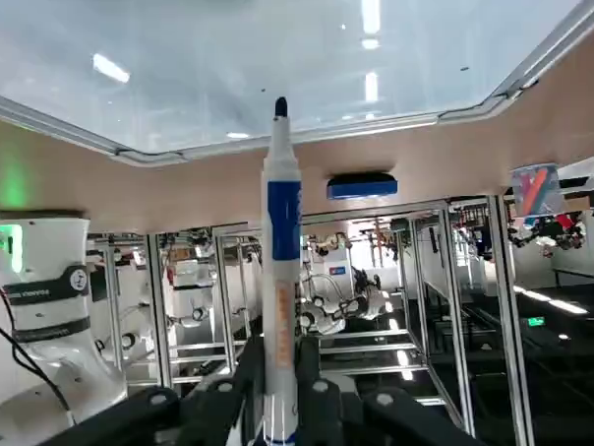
What distance separates the marker at 280,286 from the camera? Tell me briefly. Somewhere near 134 mm.
What distance separates the surface at 17,158 from the camera? Tell me briefly. Somewhere near 324 mm.
What distance separates the surface at 339,82 from the camera? Tell me briefly. Somewhere near 220 mm.
What distance separates the surface at 524,134 from the camera? Tell me briefly. Somewhere near 446 mm.
What distance separates the surface at 365,49 from the camera? Tell me briefly. Somewhere near 185 mm.
What distance separates the surface at 528,33 from the camera? Tell me briefly. Somewhere near 182 mm.
Looking at this photo, is the surface at 198,11 or the surface at 460,38 farther from where the picture was taken? Tell me briefly. The surface at 460,38 is further.
Could you work out the distance between the surface at 198,11 and the marker at 280,286? Tell me briefly. Best guess: 105 mm.
